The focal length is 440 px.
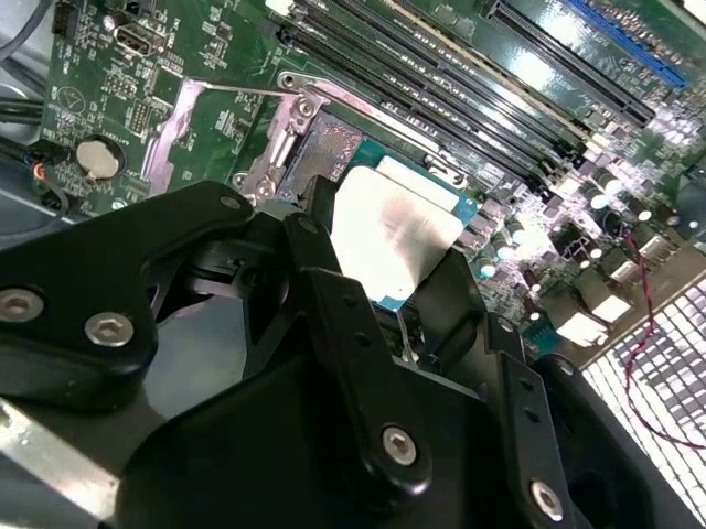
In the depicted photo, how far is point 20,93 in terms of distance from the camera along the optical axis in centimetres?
21.6

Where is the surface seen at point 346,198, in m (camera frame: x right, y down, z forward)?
(-0.002, -0.020, 0.142)

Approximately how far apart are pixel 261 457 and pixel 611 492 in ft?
0.234

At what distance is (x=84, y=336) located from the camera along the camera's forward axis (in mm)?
62

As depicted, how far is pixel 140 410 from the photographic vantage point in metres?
0.066

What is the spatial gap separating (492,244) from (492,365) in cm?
14.9

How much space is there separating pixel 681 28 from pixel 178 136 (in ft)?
0.532

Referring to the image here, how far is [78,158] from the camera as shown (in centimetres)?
21.3

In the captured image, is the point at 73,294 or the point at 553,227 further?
the point at 553,227

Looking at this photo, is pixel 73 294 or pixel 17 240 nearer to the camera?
pixel 73 294

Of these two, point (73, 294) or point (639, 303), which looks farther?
point (639, 303)

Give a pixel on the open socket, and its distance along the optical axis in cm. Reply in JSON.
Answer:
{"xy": [322, 151], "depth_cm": 21.0}

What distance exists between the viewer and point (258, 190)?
0.717ft

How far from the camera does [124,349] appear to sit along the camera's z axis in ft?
0.205

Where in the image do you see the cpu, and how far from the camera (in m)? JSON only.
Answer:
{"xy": [394, 234], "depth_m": 0.149}

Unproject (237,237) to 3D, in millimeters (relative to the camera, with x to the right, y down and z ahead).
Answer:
(-28, -6, 107)

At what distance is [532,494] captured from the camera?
0.067 m

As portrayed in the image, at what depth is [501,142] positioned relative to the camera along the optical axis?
20.7 cm

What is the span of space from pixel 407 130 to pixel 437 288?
0.291 ft
